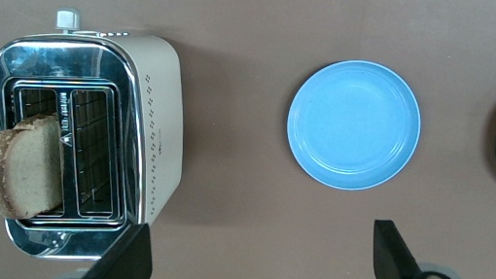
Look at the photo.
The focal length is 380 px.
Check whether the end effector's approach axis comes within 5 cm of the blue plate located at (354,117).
No

